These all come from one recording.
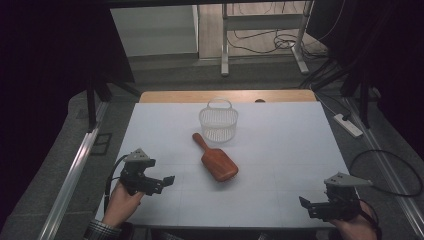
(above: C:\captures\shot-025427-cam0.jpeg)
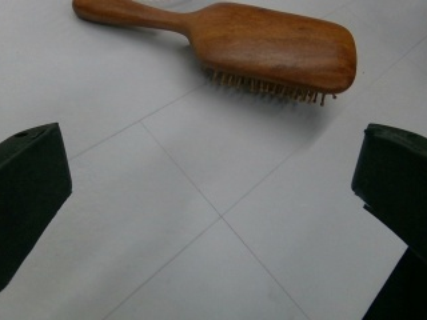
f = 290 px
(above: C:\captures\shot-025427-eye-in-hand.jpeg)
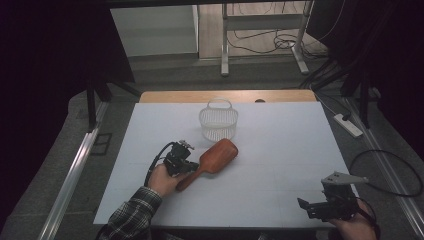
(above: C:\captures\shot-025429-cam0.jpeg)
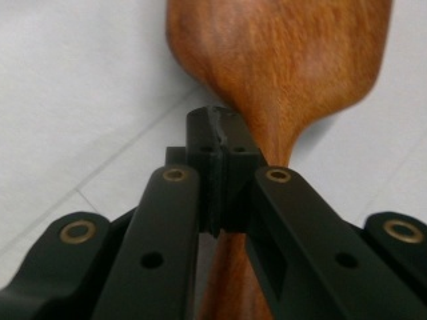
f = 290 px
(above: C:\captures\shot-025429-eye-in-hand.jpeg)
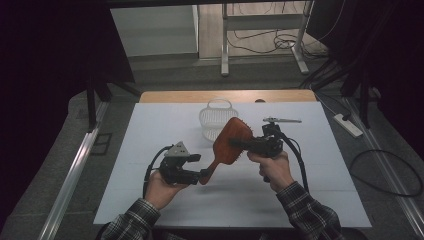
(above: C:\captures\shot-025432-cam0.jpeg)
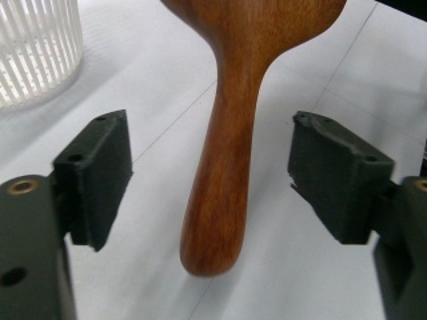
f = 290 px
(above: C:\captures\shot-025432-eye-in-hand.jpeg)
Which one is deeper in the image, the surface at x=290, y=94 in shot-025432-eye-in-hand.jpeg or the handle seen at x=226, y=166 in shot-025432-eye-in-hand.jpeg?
the surface at x=290, y=94 in shot-025432-eye-in-hand.jpeg
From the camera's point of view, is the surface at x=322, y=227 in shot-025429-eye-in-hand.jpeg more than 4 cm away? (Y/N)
Y
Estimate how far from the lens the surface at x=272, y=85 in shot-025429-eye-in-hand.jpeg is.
~9.2 cm
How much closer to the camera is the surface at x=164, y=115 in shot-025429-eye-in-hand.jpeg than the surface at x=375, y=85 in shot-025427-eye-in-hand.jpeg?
18.9 cm
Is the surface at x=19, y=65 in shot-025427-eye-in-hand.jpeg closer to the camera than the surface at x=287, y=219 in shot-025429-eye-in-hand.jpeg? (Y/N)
N
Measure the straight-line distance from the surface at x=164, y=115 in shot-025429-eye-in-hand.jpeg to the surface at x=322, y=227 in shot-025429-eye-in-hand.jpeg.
~7.8 cm
